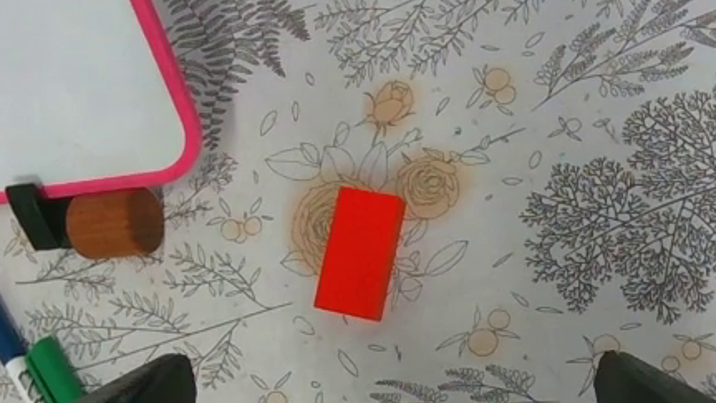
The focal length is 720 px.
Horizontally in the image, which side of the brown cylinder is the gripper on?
right
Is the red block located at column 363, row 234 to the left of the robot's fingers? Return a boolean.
true
